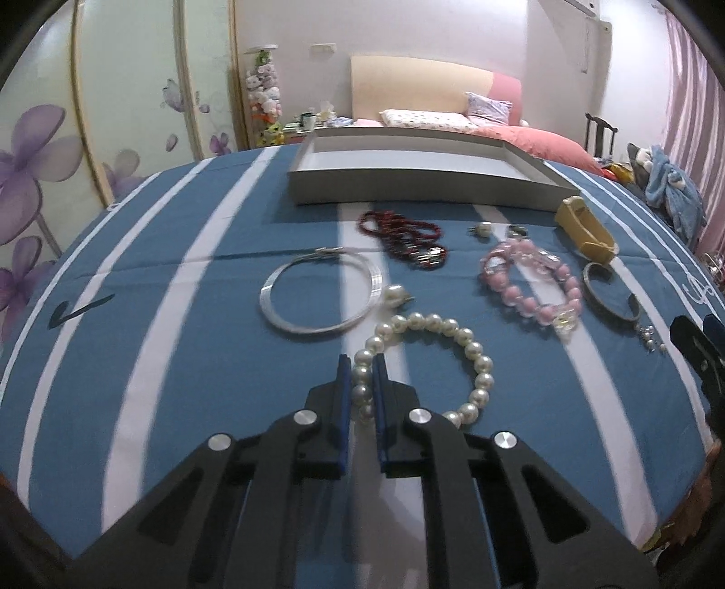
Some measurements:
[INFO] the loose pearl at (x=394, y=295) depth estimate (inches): 6.2
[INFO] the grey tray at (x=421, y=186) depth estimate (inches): 9.4
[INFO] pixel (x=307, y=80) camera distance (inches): 64.7
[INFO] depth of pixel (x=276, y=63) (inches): 59.1
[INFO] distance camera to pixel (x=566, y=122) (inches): 71.8
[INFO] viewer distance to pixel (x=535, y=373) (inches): 4.9
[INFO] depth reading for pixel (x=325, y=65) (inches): 61.9
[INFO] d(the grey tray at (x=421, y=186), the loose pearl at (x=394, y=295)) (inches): 5.3
